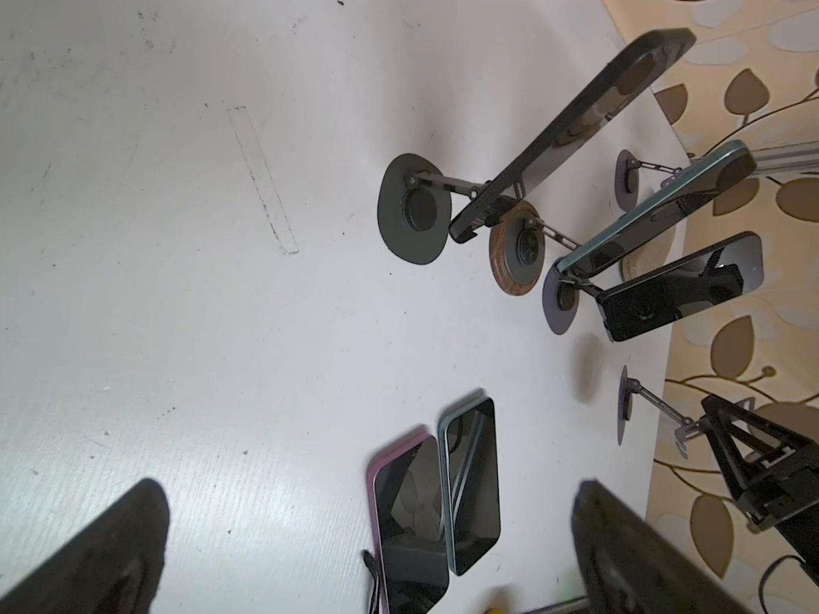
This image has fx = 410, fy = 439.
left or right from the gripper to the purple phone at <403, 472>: right
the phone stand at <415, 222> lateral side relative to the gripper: right
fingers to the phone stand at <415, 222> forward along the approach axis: 0.245 metres
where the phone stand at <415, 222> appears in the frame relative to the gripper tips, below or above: above
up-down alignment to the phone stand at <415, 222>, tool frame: 0.027 metres down
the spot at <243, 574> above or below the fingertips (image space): below
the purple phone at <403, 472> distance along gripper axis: 0.159 metres
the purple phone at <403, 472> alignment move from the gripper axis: 0.026 metres to the right; 0.191 metres down
